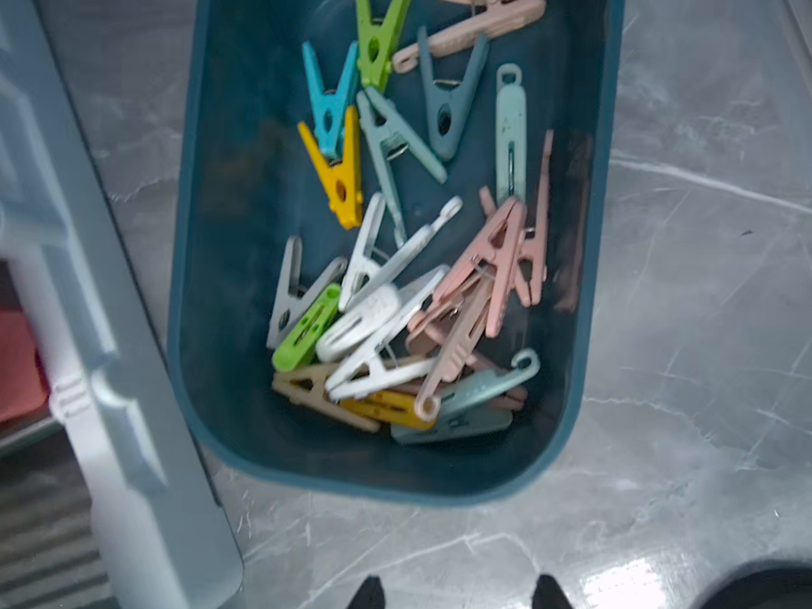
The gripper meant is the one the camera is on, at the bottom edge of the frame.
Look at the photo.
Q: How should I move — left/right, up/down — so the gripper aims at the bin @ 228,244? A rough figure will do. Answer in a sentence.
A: Move 0.10 m to the left and 0.04 m up to align with the bin @ 228,244.
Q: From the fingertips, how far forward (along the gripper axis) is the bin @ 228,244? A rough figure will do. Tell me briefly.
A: 0.13 m.
